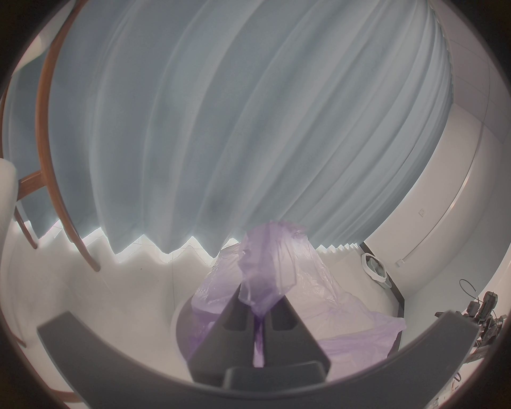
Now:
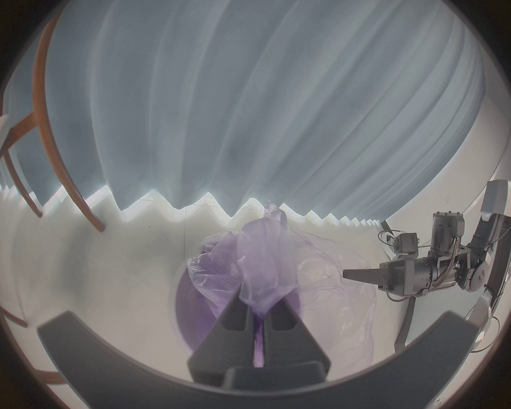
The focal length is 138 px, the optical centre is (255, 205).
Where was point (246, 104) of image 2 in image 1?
[222, 167]
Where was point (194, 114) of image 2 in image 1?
[180, 183]
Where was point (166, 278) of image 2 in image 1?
[158, 314]
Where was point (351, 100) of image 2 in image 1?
[311, 155]
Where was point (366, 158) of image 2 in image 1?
[330, 197]
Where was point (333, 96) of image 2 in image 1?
[295, 153]
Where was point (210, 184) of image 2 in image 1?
[194, 230]
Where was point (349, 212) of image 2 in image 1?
[325, 241]
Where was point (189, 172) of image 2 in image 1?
[177, 224]
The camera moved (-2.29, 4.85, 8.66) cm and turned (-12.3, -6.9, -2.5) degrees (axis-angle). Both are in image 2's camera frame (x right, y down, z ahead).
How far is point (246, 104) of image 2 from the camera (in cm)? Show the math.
Same point in image 1: (222, 167)
Lens distortion: too large to triangulate
Estimated depth ≈ 29.5 cm
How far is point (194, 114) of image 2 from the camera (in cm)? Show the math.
Same point in image 1: (180, 183)
Lens distortion: too large to triangulate
Estimated depth ≈ 22.5 cm
